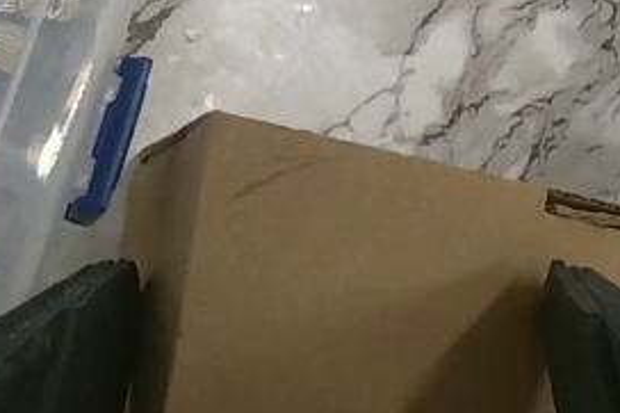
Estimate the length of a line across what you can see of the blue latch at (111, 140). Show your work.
Physical size ~ 3.5 cm
Opposite edges: (83, 224), (140, 57)
Size in pixels = sqrt((140 - 83)**2 + (224 - 57)**2) = 176 px
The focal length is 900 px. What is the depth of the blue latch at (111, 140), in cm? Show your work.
Distance from the camera = focal length * physical size / size in pixels = 900 * 3.5 / 176 = 17.9 cm
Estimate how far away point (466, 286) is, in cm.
14.6
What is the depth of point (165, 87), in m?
0.190
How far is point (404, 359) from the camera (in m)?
0.140
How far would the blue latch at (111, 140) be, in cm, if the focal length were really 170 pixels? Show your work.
Distance from the camera = focal length * physical size / size in pixels = 170 * 3.5 / 176 = 3.4 cm
